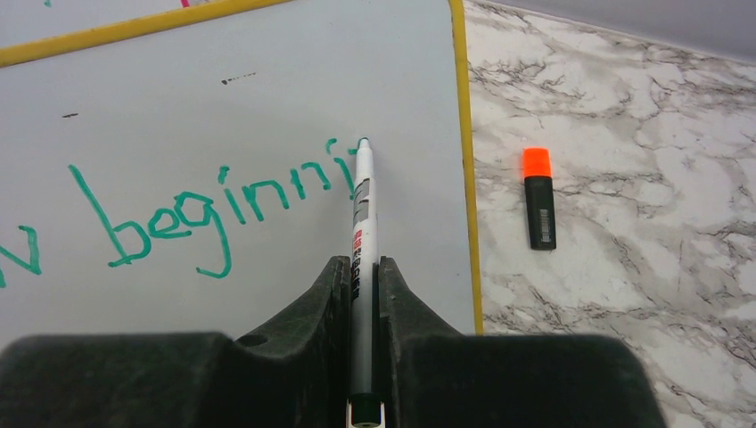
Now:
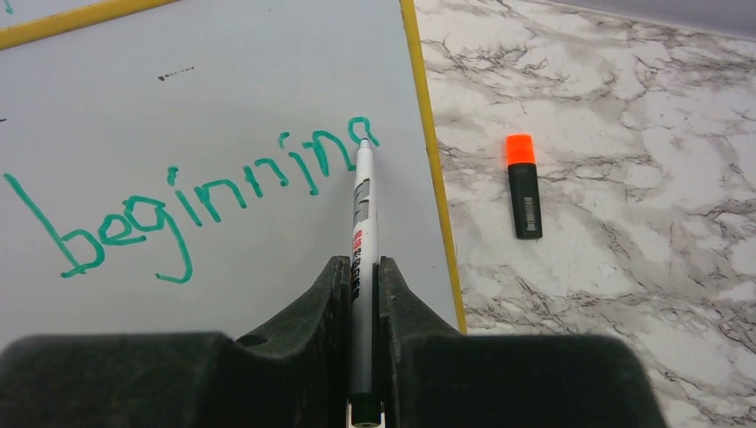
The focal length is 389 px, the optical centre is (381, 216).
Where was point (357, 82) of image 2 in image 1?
[405, 94]
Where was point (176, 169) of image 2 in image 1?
[228, 169]
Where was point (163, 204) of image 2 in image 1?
[211, 201]
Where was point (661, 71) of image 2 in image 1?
[674, 93]
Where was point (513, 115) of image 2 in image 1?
[530, 128]
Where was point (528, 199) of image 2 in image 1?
[543, 211]
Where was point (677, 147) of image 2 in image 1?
[688, 167]
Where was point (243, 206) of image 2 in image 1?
[286, 207]
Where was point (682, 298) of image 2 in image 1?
[690, 314]
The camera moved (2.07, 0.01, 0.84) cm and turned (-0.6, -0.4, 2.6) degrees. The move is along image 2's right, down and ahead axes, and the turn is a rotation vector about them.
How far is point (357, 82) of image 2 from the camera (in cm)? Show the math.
In image 1: (405, 94)
Lens distortion: small
Without the rotation = (405, 94) rotated by (0.6, 0.4, -2.6) degrees = (402, 88)
Shift in x = 402 - 357 = 45 px
Pixels from centre = 402 - 381 = 21 px
Depth = (focal length * move right - pixels from centre * move ahead) / shift = (389 * 2.07 - 21 * 0.84) / 45 = (805.23 - 17.64) / 45 = 787.59 / 45 = 17.5 cm
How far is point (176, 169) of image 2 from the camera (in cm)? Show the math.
In image 1: (228, 169)
Lens distortion: small
Without the rotation = (228, 169) rotated by (0.6, 0.4, -2.6) degrees = (229, 172)
Shift in x = 229 - 176 = 53 px
Pixels from centre = 229 - 381 = -152 px
Depth = (focal length * move right - pixels from centre * move ahead) / shift = (389 * 2.07 - (-152) * 0.84) / 53 = (805.23 - (-127.68)) / 53 = 932.91 / 53 = 17.6 cm
